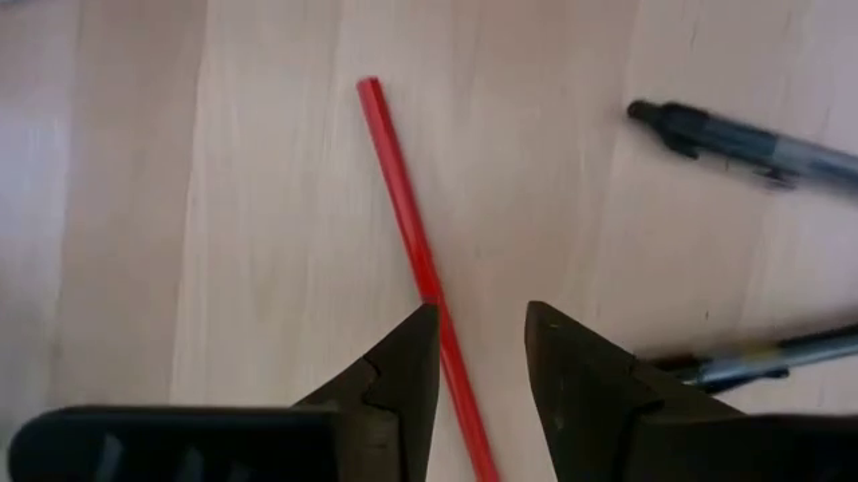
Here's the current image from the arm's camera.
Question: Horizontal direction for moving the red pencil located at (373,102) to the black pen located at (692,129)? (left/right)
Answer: Right.

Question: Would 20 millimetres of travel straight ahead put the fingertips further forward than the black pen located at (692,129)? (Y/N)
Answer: N.

